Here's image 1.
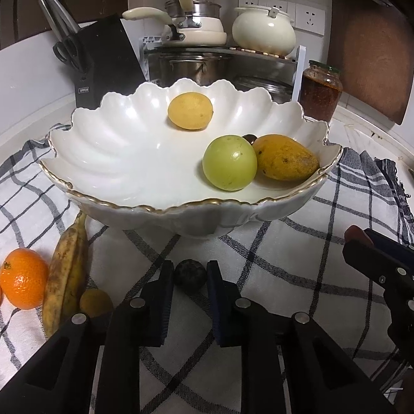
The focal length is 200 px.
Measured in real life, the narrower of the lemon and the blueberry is the blueberry.
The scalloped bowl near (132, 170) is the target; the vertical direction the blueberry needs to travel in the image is up.
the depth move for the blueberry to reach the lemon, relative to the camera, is farther
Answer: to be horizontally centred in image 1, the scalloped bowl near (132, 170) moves right.
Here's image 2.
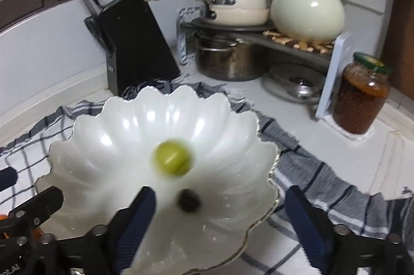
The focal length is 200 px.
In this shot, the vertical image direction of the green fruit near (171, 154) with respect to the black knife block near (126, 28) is down.
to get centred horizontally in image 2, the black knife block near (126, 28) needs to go right.
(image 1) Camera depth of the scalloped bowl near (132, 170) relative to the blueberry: farther.
